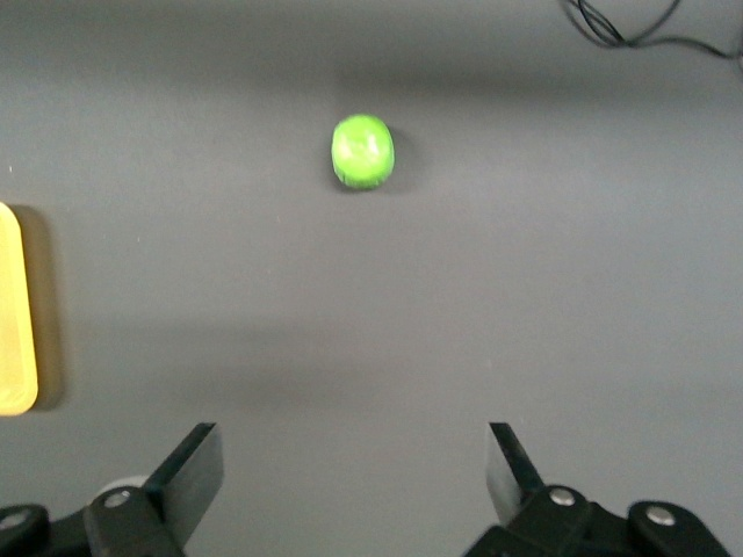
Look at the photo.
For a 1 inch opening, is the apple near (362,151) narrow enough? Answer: no
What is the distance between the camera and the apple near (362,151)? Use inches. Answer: 17.8 inches
